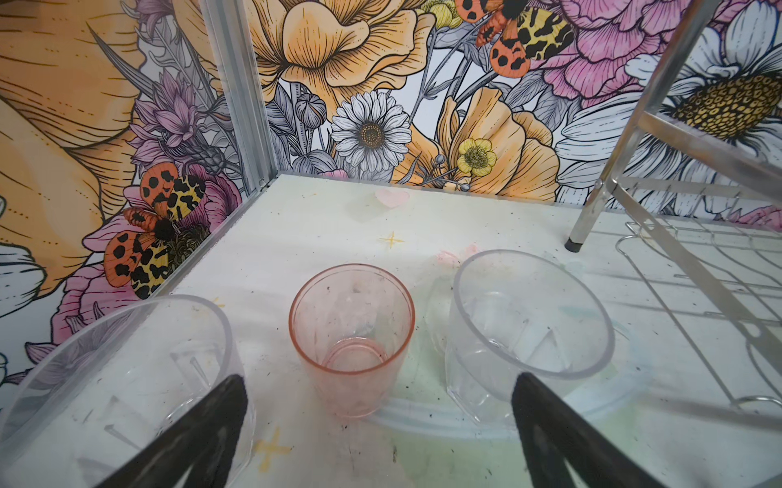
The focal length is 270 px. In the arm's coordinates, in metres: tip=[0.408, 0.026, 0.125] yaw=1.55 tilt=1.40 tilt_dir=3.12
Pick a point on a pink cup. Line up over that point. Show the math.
Pink cup: at (351, 338)
Where the gripper would land: below the image
Error right in the image ≈ -0.019 m
Error up in the image ≈ 0.095 m
Image right, in the arm's axes = (cos(yaw), sin(yaw)) = (cos(1.55), sin(1.55)) = (0.021, 1.000)
Image up, in the arm's axes = (-sin(yaw), cos(yaw)) = (-1.000, 0.021)
Move = error right * image right + error up * image up = -0.019 * (0.021, 1.000) + 0.095 * (-1.000, 0.021) = (-0.095, -0.017) m
New position = tip + move = (0.408, 0.026) + (-0.095, -0.017) = (0.313, 0.009) m
Length of the move = sqrt((-0.095)^2 + (-0.017)^2) = 0.097 m
Lined up before moving (within 0.02 m)? 0.097 >= 0.02, so no
